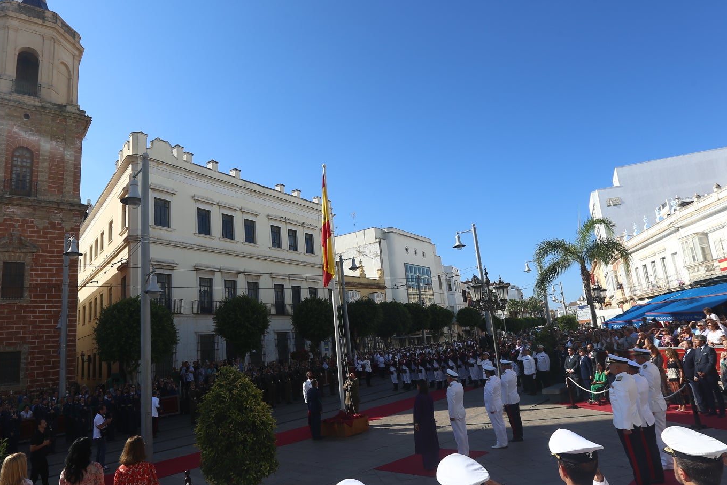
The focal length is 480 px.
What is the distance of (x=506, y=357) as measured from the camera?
1957 cm

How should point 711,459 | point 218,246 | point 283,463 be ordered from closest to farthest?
point 711,459 < point 283,463 < point 218,246

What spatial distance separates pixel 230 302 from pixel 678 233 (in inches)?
1138

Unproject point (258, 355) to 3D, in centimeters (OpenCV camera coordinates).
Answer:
(-635, 679, 2823)

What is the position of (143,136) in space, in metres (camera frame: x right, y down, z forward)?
(-12.69, -6.08, 26.83)

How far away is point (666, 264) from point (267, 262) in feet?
89.6

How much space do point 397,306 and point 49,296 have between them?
23.4m

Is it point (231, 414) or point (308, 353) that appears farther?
point (308, 353)

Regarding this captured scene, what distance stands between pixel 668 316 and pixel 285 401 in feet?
63.7

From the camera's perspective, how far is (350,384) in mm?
12906

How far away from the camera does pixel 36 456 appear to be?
857 cm

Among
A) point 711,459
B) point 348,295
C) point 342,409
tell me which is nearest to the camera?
point 711,459

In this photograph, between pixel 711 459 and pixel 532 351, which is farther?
pixel 532 351

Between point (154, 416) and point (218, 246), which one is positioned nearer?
point (154, 416)

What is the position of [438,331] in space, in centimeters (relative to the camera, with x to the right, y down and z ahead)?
(709, 863, 4635)

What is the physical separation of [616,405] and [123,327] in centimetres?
1939

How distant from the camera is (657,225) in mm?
35182

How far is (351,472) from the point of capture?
8.59m

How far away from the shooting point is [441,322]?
1766 inches

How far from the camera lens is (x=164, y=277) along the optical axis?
25290mm

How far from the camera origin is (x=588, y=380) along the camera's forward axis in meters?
14.9

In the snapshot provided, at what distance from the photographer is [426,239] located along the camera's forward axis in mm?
59121

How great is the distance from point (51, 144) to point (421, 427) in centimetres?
2040
